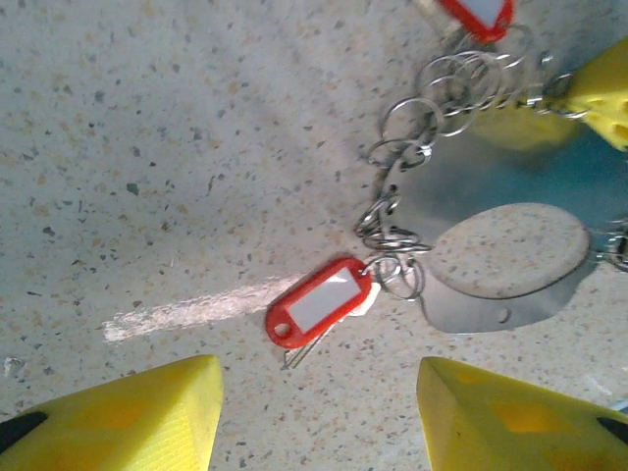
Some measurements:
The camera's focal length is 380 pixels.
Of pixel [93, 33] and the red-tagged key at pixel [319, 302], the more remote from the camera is the red-tagged key at pixel [319, 302].
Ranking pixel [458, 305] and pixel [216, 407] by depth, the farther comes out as pixel [458, 305].
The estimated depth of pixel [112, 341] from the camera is 13.2 cm.
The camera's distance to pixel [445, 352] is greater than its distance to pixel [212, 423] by 10.8 cm.
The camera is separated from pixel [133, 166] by 12.2 cm.
